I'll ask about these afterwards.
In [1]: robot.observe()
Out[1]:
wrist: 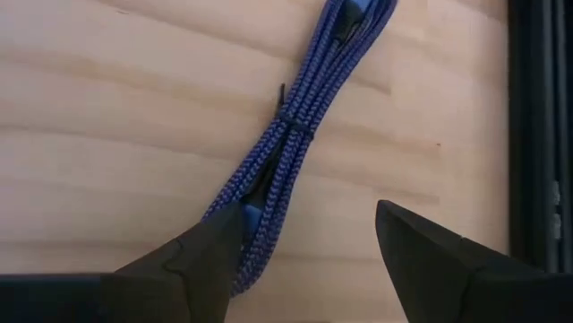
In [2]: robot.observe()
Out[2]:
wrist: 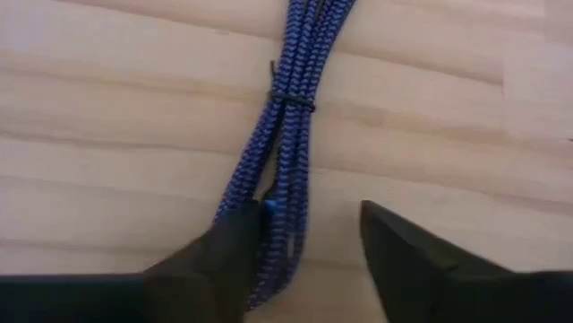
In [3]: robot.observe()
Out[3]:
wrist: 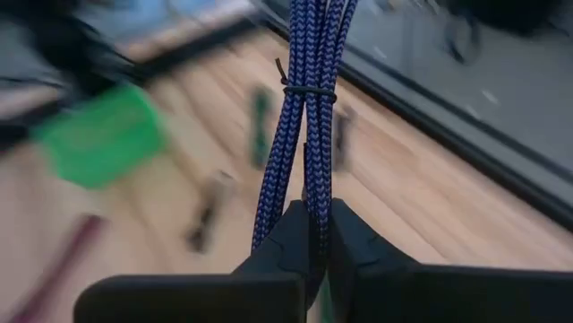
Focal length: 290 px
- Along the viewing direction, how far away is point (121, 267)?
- About 0.348m from the camera.
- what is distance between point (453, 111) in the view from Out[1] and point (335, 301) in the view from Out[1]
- My estimate is 0.127m.
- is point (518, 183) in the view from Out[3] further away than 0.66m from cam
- no
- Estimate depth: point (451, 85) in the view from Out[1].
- Roughly 0.173m.
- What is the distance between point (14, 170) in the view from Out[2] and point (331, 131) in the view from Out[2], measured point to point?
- Roughly 0.102m.
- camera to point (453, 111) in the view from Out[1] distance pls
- Around 0.171m.
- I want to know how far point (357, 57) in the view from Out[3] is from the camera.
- About 1.969m.
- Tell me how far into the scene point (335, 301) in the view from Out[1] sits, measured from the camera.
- It's 0.133m away.
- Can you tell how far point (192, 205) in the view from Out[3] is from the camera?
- I'd estimate 0.392m.
